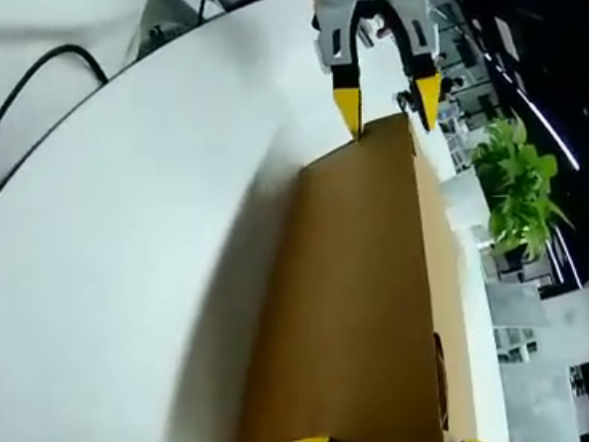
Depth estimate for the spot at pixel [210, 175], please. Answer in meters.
0.223
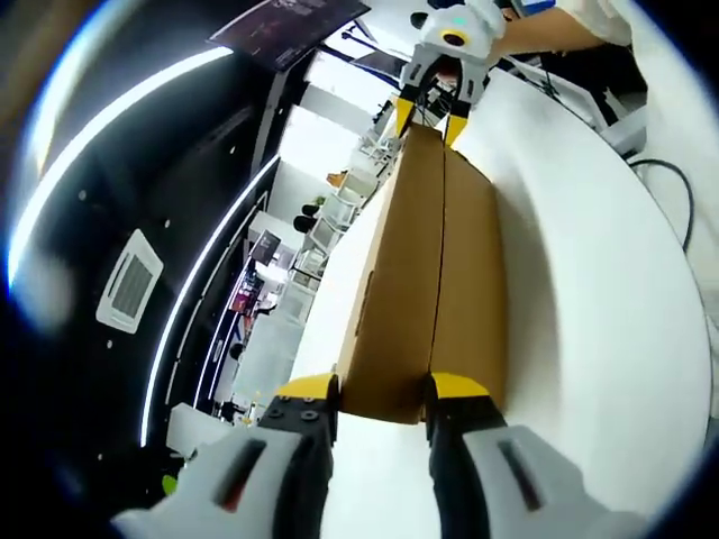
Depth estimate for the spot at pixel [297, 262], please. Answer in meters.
3.708
